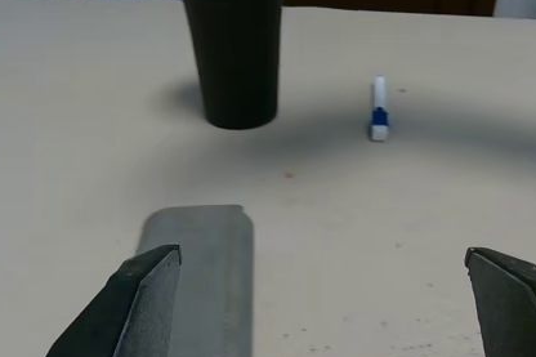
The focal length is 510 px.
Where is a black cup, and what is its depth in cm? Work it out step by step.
Pixel: (235, 35)
Edges: (195, 46), (279, 34)
Size in pixels = √((279 − 195)² + (46 − 34)²) = 85 px
Real size ≈ 6.0 cm
Depth = focal length × real size ÷ size in pixels = 510 × 6.0 ÷ 85 = 36.0 cm
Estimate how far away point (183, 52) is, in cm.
54.2
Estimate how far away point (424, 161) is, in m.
0.344
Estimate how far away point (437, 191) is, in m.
0.315
